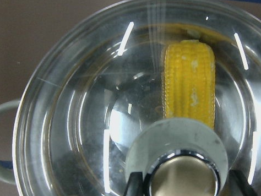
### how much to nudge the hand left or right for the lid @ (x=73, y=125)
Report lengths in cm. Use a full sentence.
Seen from the wrist camera, the lid @ (x=73, y=125) is offset from the fingertips by 9.8 cm to the left.

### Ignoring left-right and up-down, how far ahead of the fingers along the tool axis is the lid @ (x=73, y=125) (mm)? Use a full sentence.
To be level with the lid @ (x=73, y=125), the gripper must still advance 76 mm.

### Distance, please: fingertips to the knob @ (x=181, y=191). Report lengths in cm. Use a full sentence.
From the end effector fingertips to the knob @ (x=181, y=191) it is 1.1 cm.

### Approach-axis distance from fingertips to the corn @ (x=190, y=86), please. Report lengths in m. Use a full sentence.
The approach depth from the fingertips to the corn @ (x=190, y=86) is about 0.084 m.

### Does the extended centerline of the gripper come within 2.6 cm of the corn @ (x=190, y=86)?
nope

